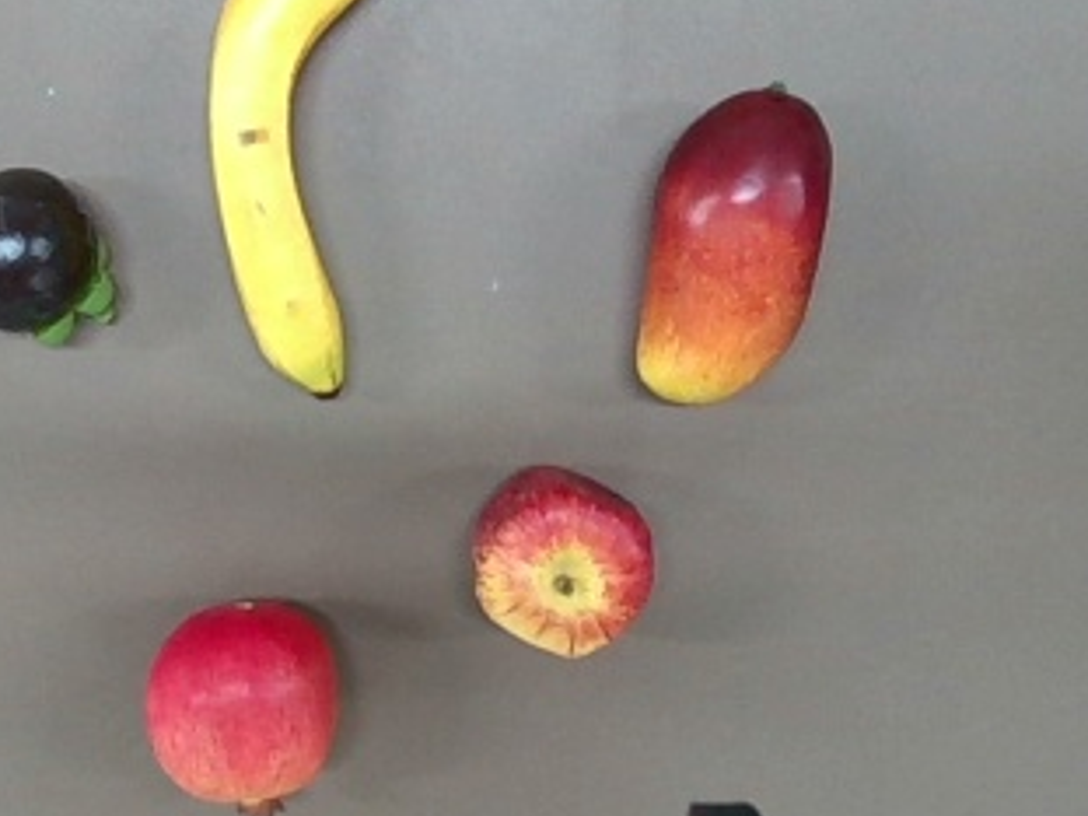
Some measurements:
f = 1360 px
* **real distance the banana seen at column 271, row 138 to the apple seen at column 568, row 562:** 7in
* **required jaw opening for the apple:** 3in
